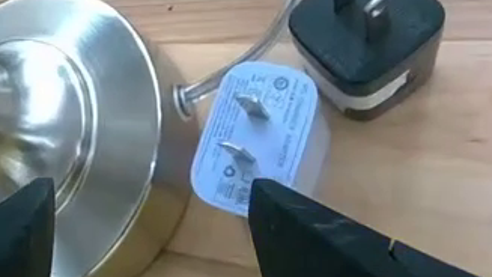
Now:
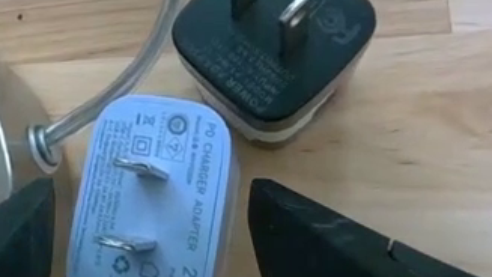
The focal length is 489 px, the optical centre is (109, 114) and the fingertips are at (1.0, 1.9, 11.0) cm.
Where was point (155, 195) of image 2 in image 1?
[259, 127]
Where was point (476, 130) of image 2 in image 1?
out of view
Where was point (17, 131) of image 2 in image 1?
[165, 87]
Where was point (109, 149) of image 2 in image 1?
[231, 96]
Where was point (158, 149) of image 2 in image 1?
[265, 99]
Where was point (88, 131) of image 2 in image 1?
[216, 90]
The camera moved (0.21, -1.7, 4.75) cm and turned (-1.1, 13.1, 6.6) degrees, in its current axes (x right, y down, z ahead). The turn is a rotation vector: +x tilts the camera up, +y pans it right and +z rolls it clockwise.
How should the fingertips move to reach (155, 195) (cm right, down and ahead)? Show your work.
Same point in image 1: (259, 127)
Lens distortion: small
Corrected for the turn = (259, 127) rotated by (1.1, -13.1, -6.6) degrees = (143, 107)
Parallax in y = 107 - 195 = -88 px
Pixels from centre = 107 - 114 = -7 px
Depth = (focal length * move down - pixels from centre * move ahead) / parallax = (489 * (-1.7) - (-7) * 4.75) / (-88) = (-831.3 - (-33.25)) / (-88) = -798.05 / (-88) = 9.1 cm
Right of the camera = (x - centre x) * depth / focal length = (155 - 109) * 9.1 / 489 = 0.9 cm
Down from the camera = (y - centre y) * depth / focal length = (195 - 114) * 9.1 / 489 = 1.5 cm
Offset = (right, down, depth) - fingertips = (0.9, 1.5, 9.1) - (1.0, 1.9, 11.0) = (-0.1, -0.4, -1.9) cm
Would closing now pinch that exact spot? maybe
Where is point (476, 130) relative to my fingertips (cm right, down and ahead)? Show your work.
Same point in image 1: out of view, so can't triangulate
Estimated depth: about 11.2 cm
Right of the camera = (x - centre x) * depth / focal length = (476 - 109) * 11.2 / 489 = 8.4 cm
Down from the camera = (y - centre y) * depth / focal length = (130 - 114) * 11.2 / 489 = 0.4 cm
Offset = (right, down, depth) - fingertips = (8.4, 0.4, 11.2) - (1.0, 1.9, 11.0) = (7.4, -1.5, 0.2) cm
Would closing now pinch that exact spot? no
